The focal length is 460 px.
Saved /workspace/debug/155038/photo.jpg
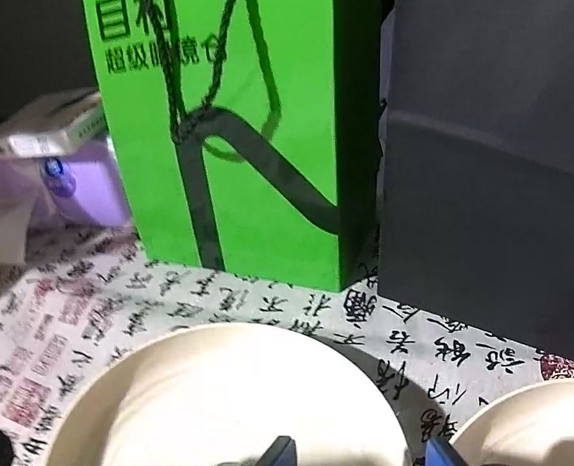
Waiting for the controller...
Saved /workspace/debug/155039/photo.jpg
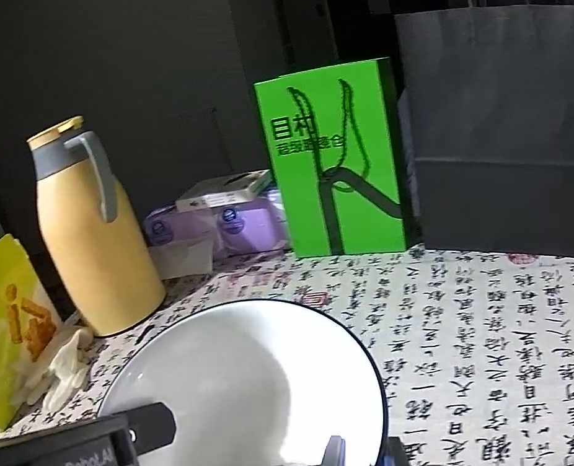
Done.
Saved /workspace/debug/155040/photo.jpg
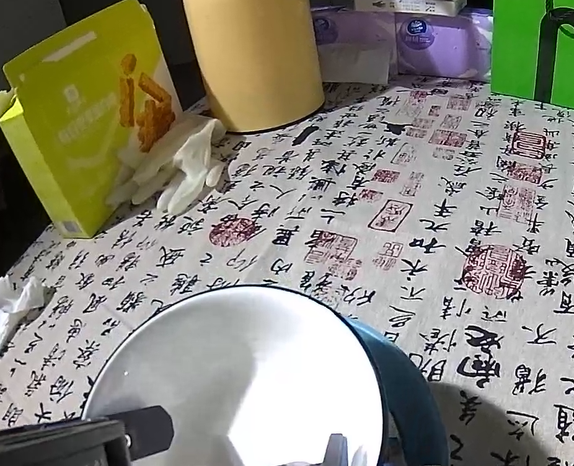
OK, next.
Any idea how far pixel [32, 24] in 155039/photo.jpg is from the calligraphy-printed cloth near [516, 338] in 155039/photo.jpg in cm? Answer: 356.7
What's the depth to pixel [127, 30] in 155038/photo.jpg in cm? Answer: 26.4
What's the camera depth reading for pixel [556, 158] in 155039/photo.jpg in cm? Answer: 49.6
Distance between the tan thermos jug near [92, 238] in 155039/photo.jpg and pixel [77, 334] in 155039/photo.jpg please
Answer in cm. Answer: 13.8
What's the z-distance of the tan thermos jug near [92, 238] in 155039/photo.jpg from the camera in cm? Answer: 61.0
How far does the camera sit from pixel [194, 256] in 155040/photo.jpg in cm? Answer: 38.4
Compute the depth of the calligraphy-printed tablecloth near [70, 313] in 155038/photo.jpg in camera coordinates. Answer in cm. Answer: 33.8
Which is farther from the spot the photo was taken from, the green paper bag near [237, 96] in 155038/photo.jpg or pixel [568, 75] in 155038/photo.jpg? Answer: green paper bag near [237, 96] in 155038/photo.jpg
